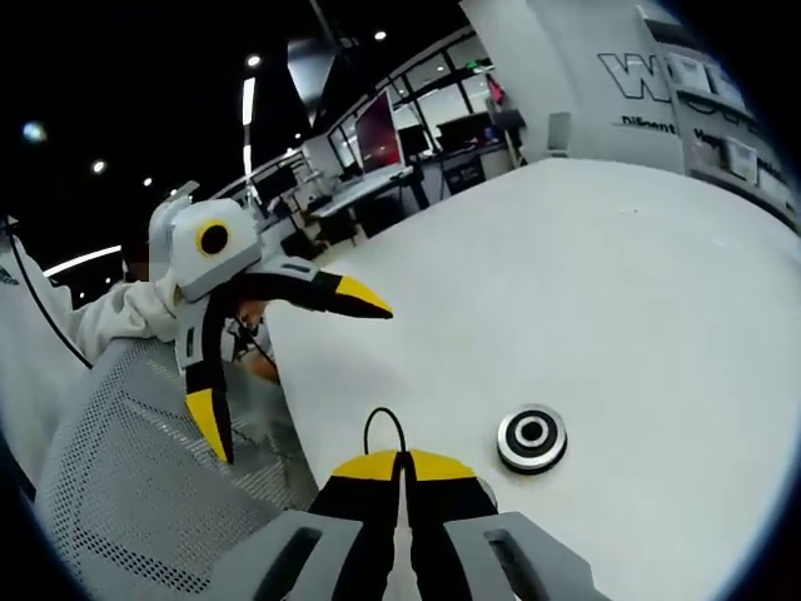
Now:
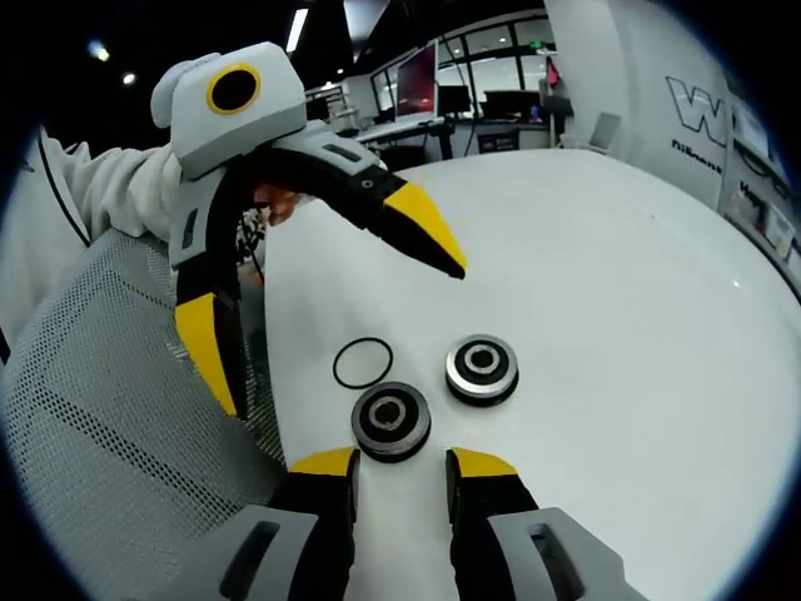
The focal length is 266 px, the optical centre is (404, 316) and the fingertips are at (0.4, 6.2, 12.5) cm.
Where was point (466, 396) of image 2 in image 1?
[518, 468]
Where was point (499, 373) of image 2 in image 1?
[549, 444]
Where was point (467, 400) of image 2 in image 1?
[519, 471]
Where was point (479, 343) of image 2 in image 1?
[527, 415]
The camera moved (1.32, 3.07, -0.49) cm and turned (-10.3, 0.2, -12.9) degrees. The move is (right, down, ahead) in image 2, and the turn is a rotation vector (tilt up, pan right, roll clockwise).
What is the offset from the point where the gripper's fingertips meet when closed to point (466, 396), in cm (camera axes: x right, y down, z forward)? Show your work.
Match in image 1: (518, 468)
Lens distortion: too large to triangulate
Depth ≈ 14.0 cm
Right of the camera ≈ 3.4 cm
Down from the camera ≈ 4.4 cm
From the fingertips = (right, down, depth) - fingertips = (3.4, 4.4, 14.0) - (0.4, 6.2, 12.5) = (3.0, -1.8, 1.5) cm
Would closing now pinch that exact spot? maybe
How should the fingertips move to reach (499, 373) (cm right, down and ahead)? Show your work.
Match in image 1: (549, 444)
Lens distortion: too large to triangulate
Depth ≈ 13.6 cm
Right of the camera ≈ 5.2 cm
Down from the camera ≈ 3.1 cm
From the fingertips = (right, down, depth) - fingertips = (5.2, 3.1, 13.6) - (0.4, 6.2, 12.5) = (4.8, -3.1, 1.1) cm
Would closing now pinch that exact spot? no
